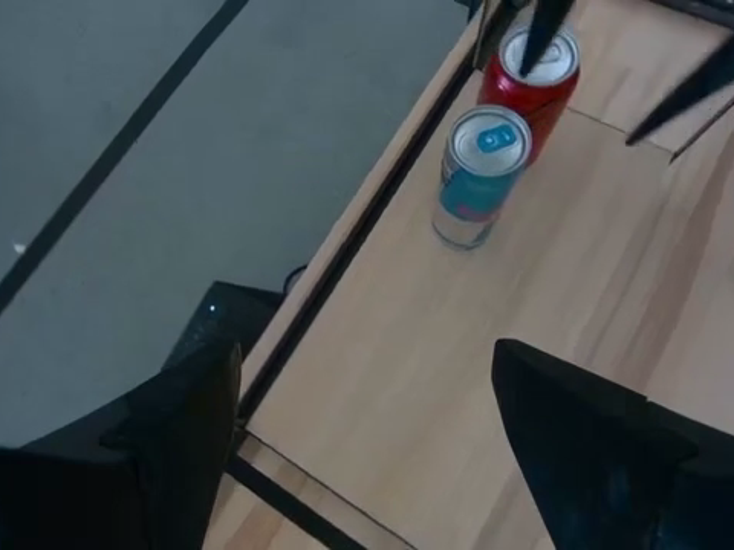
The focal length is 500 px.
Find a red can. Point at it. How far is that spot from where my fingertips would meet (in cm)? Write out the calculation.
Where the fingertips would meet: at (381, 366), depth ≈ 11.0 cm
Red can: at (537, 93), depth ≈ 34.0 cm
Forward = object depth - fingertip depth = 34.0 - 11.0 = 23.0 cm
Right of the fingertips ≈ 12.9 cm
Down from the fingertips ≈ -14.8 cm
Distance = √(forward² + right² + down²) = √(23.0² + 12.9² + (-14.8)²) = 30.2 cm
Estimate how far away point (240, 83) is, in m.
1.594
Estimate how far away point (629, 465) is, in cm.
6.9
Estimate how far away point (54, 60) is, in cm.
170.5
